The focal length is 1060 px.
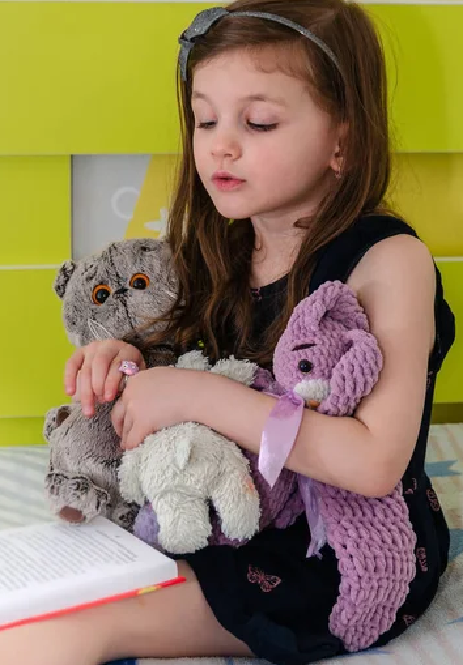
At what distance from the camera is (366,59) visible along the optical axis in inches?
48.7

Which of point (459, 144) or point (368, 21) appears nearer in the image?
point (368, 21)

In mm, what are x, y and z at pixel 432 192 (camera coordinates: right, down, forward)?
(357, -249, 1887)

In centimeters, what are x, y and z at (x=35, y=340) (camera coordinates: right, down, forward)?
(-34, 1, 183)

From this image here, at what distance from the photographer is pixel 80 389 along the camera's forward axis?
1194 mm

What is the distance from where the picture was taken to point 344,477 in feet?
3.45

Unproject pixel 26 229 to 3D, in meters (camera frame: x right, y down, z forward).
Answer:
(-0.35, -0.18, 1.80)

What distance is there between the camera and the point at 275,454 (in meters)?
1.05

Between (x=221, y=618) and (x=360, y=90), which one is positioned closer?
(x=221, y=618)

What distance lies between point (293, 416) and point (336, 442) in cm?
5

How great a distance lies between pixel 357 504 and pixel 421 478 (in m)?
0.18

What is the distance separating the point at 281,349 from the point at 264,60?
1.09 ft

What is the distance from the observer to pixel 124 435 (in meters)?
1.15

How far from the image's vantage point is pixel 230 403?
1.09m

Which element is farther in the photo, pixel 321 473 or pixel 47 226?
pixel 47 226

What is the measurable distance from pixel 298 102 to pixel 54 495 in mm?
507

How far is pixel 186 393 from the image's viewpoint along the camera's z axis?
3.67 ft

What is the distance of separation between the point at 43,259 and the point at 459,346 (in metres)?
0.75

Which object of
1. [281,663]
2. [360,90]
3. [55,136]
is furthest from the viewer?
[55,136]

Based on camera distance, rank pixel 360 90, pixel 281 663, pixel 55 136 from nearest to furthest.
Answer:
pixel 281 663 < pixel 360 90 < pixel 55 136

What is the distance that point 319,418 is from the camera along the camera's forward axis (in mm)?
1055

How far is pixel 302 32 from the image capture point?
1.18m

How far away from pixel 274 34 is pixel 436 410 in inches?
39.8
